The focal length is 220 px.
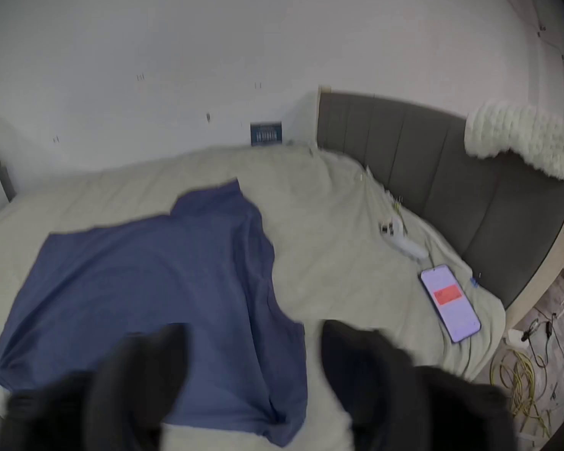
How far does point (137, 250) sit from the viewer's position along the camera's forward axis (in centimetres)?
39.7

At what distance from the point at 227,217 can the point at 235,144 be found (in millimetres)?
778

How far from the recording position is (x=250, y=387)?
0.704ft

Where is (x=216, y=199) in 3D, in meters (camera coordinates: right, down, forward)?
(-0.167, -0.068, 0.538)

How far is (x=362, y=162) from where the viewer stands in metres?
0.734

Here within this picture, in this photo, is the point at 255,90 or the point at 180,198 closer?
the point at 180,198

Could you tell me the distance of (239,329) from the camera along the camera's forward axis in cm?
28.0

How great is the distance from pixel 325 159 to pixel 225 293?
26.38 inches

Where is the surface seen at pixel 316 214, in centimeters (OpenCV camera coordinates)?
(8.3, -2.6, 52.5)

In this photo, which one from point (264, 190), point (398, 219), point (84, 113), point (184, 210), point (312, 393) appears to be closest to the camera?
point (312, 393)

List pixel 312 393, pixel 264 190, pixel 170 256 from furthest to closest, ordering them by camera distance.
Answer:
pixel 264 190 > pixel 170 256 > pixel 312 393

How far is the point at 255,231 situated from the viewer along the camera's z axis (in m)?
0.453

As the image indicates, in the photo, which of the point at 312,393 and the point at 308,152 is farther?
the point at 308,152

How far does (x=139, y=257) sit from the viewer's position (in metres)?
0.383

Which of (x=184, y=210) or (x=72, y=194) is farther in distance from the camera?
(x=72, y=194)

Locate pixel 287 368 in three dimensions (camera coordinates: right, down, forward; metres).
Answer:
(0.012, 0.188, 0.247)

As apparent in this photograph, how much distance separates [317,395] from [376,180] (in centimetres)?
63.1

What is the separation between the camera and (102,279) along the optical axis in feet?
1.074

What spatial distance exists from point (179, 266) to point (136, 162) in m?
0.986

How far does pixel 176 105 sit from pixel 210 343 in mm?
1113

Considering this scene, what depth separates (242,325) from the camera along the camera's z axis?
0.934ft

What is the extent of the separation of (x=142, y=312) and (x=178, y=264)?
0.117 meters

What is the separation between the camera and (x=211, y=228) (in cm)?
46.4
